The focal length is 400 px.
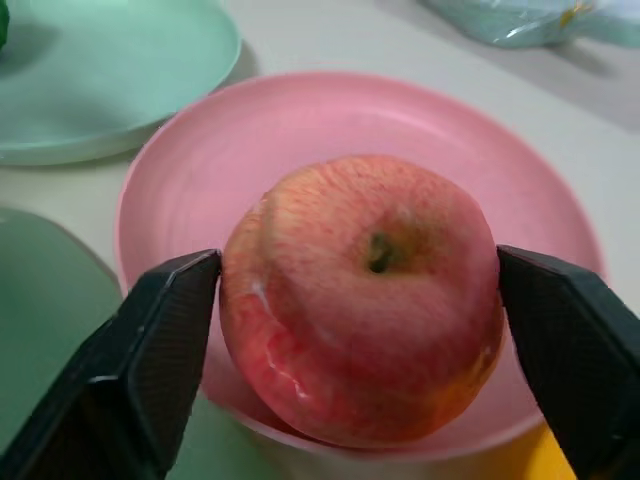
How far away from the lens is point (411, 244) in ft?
0.31

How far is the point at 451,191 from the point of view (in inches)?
4.17

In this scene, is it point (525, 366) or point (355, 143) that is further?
point (355, 143)

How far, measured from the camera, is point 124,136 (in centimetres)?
19.1

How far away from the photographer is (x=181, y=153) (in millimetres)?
186

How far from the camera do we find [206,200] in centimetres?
18.6

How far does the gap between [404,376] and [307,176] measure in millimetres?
55

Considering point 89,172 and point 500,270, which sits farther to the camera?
point 89,172

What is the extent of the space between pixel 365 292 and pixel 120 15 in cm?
31.1

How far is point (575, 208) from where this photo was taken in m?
0.19

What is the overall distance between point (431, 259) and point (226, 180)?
13.1cm

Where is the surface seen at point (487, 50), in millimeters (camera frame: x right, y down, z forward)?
(152, -165, 343)

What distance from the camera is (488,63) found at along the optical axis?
1.079ft

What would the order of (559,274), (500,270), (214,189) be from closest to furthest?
1. (559,274)
2. (500,270)
3. (214,189)

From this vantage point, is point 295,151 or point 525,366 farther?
point 295,151

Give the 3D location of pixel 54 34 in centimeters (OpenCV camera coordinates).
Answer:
(-17.1, -13.4, 25.7)

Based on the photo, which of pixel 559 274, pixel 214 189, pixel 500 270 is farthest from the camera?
pixel 214 189

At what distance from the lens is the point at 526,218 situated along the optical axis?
0.642 ft

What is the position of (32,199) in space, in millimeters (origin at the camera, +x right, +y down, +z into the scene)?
(-132, -18, 182)

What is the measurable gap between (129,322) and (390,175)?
0.07 m

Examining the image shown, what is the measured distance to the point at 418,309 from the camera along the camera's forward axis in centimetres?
8.3

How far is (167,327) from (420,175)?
0.245ft

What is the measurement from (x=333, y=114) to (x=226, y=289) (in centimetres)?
16.5
